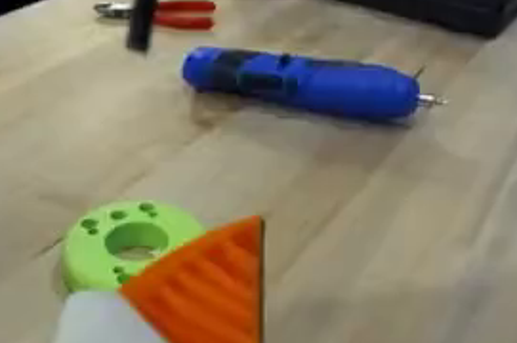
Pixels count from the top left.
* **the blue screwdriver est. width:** 4.2 centimeters
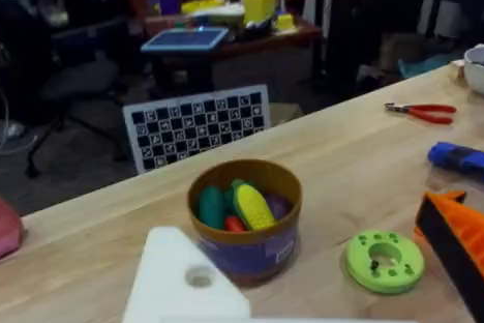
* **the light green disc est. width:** 8.9 centimeters
